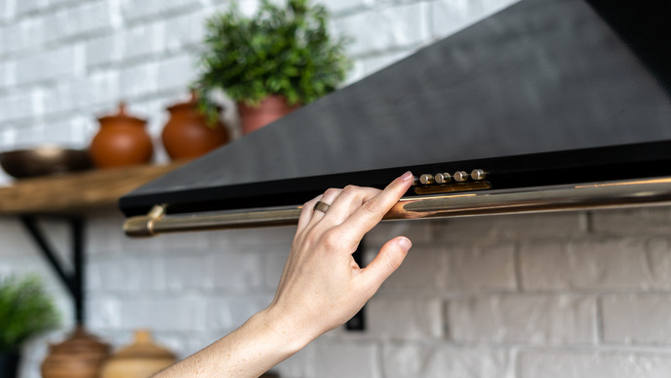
[request] Tell me how far into the scene the black metal bracket at 55,259 sits, measured from the camera. (in meters)
[reply] Approximately 2.5 metres.
[request] Find the depth of the clay jar at 75,368. (in meters)
[reply] Approximately 2.3 metres.
[request] distance from the black metal bracket at 55,259 to the clay jar at 75,368 (meters)?
[reply] Approximately 0.3 metres.
